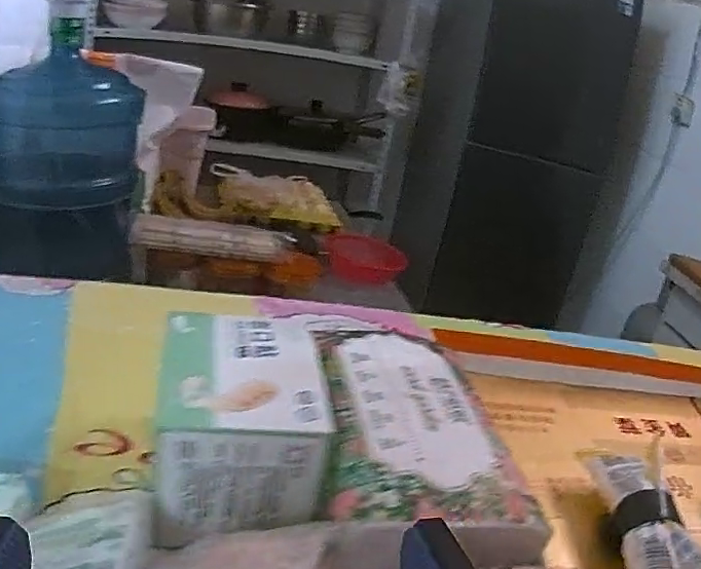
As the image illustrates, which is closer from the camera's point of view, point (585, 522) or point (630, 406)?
point (585, 522)

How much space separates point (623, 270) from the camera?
219.9 cm

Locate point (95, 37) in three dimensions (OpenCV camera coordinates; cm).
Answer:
(-73.7, -77.8, 172.5)

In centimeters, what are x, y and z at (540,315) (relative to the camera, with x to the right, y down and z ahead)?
(71.2, 10.2, 230.1)

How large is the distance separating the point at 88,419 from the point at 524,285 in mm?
2070

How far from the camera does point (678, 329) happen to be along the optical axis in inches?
50.10

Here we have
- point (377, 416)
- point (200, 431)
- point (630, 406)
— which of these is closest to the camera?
point (200, 431)

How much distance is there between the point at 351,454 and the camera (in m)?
0.23

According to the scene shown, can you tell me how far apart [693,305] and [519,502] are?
1218mm

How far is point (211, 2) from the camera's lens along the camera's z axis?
187.5 cm

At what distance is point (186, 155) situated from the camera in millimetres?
1415

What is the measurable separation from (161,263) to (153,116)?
43.4 cm

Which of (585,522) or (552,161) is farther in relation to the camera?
(552,161)

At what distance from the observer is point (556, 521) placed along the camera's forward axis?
301 millimetres

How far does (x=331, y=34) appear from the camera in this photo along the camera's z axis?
2.15 metres

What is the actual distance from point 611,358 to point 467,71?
66.30 inches

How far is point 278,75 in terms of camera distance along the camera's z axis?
2.20 metres

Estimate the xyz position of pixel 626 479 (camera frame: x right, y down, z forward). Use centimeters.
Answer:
(14.7, 9.4, 29.8)

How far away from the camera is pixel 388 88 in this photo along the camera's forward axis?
77.05 inches

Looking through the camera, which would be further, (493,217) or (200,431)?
(493,217)

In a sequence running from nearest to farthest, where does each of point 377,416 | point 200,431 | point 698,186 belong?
point 200,431 < point 377,416 < point 698,186

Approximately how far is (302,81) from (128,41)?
2.118 feet

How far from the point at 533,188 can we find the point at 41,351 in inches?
76.19
